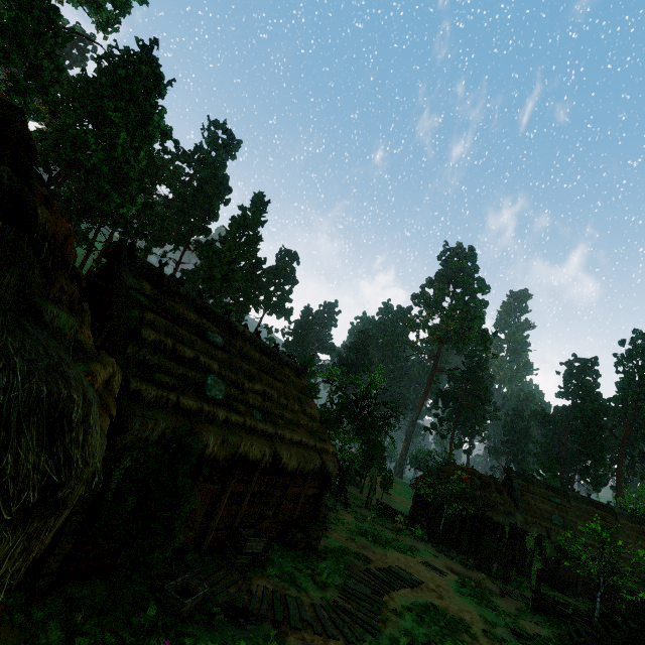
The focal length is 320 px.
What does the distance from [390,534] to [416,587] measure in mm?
8257

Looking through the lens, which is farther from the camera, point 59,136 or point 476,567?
point 59,136

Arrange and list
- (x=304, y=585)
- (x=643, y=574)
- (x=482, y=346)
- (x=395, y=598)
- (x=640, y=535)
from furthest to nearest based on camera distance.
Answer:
(x=482, y=346) > (x=640, y=535) > (x=643, y=574) > (x=395, y=598) > (x=304, y=585)

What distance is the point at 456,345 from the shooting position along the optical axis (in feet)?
215

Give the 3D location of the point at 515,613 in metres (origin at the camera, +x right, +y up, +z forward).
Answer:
(9.57, -14.42, 15.99)

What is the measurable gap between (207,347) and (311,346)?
64.9 meters

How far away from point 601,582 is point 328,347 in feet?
194

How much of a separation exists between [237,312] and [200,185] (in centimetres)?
2157

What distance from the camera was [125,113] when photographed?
2972 cm

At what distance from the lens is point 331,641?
326 inches

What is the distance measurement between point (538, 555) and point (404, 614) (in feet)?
39.5

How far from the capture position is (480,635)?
1205 centimetres

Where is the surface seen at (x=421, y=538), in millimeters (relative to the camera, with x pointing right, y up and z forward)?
(7517, -16370, 24422)

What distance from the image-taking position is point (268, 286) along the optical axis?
6425cm

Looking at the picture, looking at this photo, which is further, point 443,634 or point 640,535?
point 640,535

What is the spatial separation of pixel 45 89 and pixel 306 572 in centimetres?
3652

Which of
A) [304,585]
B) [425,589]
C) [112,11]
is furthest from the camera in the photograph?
[112,11]

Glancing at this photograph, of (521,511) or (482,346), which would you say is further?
(482,346)

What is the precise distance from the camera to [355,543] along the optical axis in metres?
17.0

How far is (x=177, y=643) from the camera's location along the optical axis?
6324 millimetres

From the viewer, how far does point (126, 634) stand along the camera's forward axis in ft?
19.8

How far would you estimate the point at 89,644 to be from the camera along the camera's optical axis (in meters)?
5.53

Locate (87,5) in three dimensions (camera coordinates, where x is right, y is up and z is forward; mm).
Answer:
(-26200, 35289, 35906)
